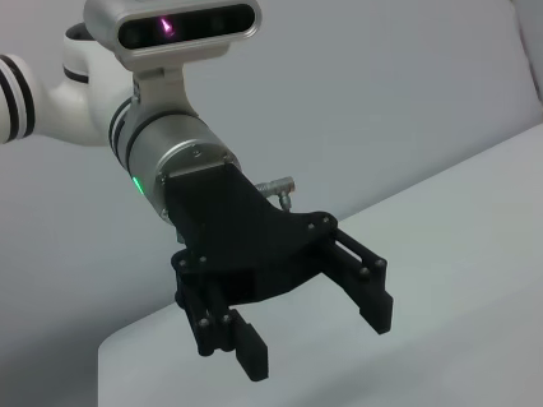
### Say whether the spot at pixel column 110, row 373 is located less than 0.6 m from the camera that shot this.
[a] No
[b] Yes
a

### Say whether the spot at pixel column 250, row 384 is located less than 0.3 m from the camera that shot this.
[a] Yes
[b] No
b

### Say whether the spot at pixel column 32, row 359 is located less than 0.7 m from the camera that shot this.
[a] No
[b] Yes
a

